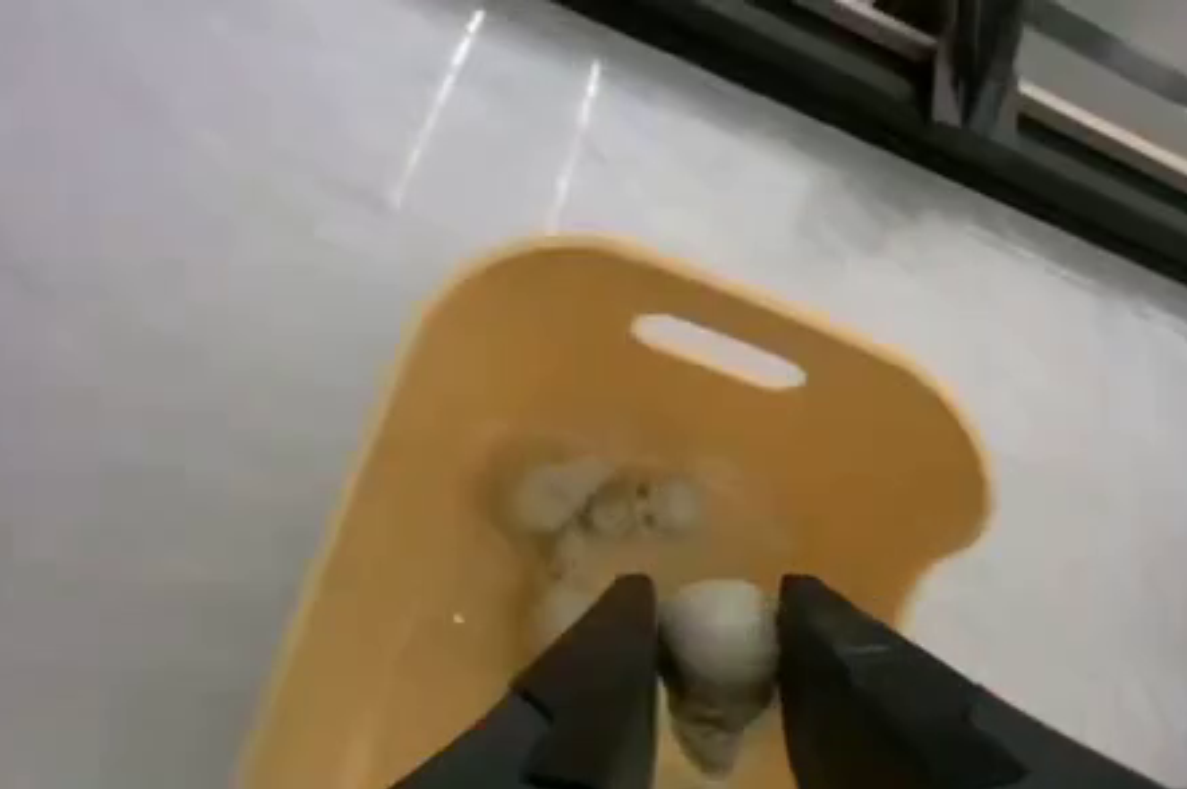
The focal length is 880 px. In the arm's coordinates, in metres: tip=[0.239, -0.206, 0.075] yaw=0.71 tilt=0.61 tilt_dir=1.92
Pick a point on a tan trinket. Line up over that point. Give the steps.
Tan trinket: at (713, 653)
Going straight down, the gripper lands at: (735, 627)
Error right in the image ≈ -0.005 m
Error up in the image ≈ -0.003 m
Image right, in the arm's axes = (cos(yaw), sin(yaw)) = (cos(0.71), sin(0.71)) = (0.758, 0.652)
Image up, in the arm's axes = (-sin(yaw), cos(yaw)) = (-0.652, 0.758)
Move = error right · image right + error up · image up = -0.005 · (0.758, 0.652) + (-0.003) · (-0.652, 0.758) = (-0.002, -0.006) m
Target = tip + move = (0.239, -0.206) + (-0.002, -0.006) = (0.237, -0.212) m
Distance to move = √((-0.002)² + (-0.006)²) = 0.006 m
Lined up to begin with (within 0.02 m)? 0.006 < 0.02, so yes
